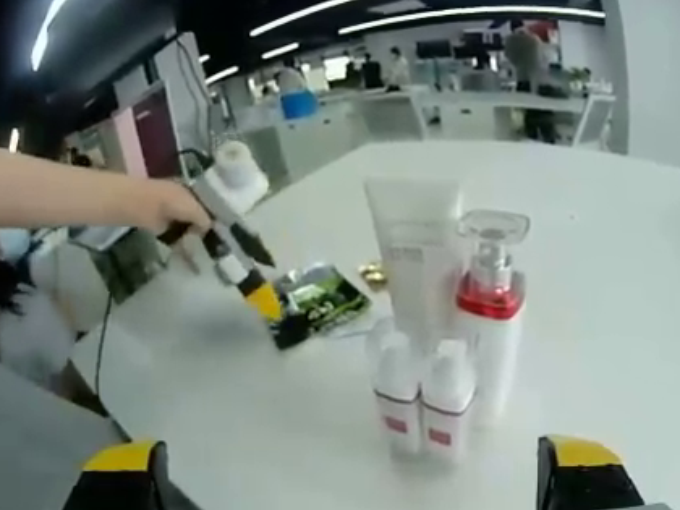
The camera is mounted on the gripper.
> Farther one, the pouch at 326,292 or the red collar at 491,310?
The pouch
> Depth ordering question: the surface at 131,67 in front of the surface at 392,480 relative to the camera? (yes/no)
No
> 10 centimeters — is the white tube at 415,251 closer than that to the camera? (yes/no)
No
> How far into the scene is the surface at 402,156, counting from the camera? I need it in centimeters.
100.6 centimeters
